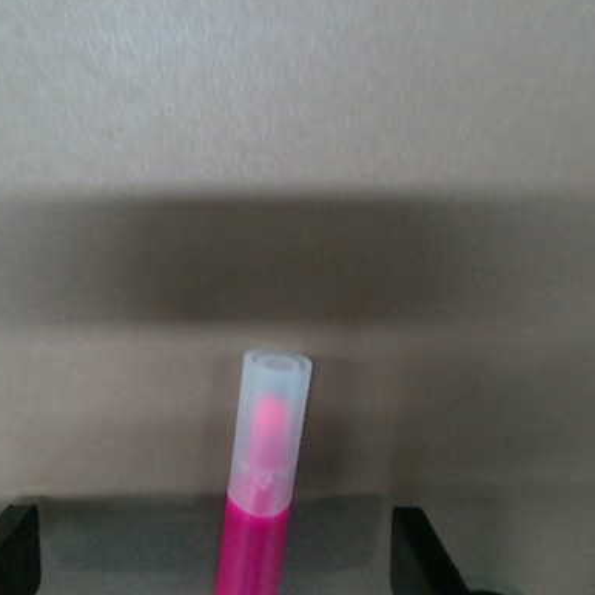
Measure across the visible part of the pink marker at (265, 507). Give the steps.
Physical size: about 1.5 cm
Edges: (227, 503), (288, 510)
Size in the image = sqrt((288 - 227)^2 + (510 - 503)^2) = 61 px
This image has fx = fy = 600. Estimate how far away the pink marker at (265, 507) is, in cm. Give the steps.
Depth = focal length * physical size / size in the image = 600 * 1.5 / 61 = 14.8 cm
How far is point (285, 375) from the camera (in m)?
0.137
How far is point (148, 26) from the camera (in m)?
0.121
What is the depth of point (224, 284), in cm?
13.5
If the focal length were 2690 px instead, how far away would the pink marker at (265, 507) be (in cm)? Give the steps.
Depth = focal length * physical size / size in the image = 2690 * 1.5 / 61 = 66.1 cm
